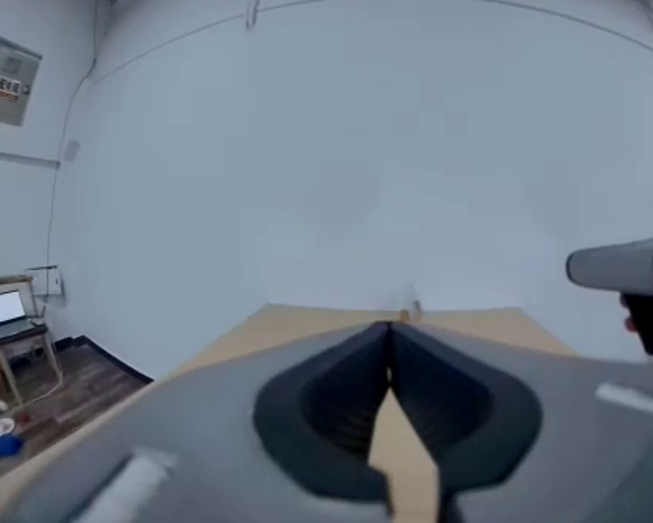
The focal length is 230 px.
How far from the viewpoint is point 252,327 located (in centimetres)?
76.2

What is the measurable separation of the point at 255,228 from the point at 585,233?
4.196 ft

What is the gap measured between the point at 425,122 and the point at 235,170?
74.2cm

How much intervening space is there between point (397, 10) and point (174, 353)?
6.187 feet

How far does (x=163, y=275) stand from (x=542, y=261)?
1598mm

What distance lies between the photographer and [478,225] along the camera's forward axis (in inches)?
27.02

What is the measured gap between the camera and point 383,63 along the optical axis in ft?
2.128

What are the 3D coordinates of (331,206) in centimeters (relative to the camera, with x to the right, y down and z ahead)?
(1.6, -18.8, 80.3)

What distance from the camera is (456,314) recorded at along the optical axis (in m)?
0.729

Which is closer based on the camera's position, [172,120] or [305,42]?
[305,42]

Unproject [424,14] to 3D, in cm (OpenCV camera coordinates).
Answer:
(34.5, -96.2, 55.5)

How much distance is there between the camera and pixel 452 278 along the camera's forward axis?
2.449 ft

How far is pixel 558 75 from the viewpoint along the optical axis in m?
0.456

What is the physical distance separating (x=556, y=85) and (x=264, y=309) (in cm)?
144.3

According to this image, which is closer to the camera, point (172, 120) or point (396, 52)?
point (396, 52)

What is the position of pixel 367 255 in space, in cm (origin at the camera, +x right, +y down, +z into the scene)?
(14.0, -1.9, 80.5)

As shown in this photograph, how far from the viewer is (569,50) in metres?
0.398

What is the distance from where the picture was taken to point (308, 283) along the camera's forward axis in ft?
2.886

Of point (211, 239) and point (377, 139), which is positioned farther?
point (211, 239)

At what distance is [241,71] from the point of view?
793 mm

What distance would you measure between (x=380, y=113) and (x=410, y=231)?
43.4cm
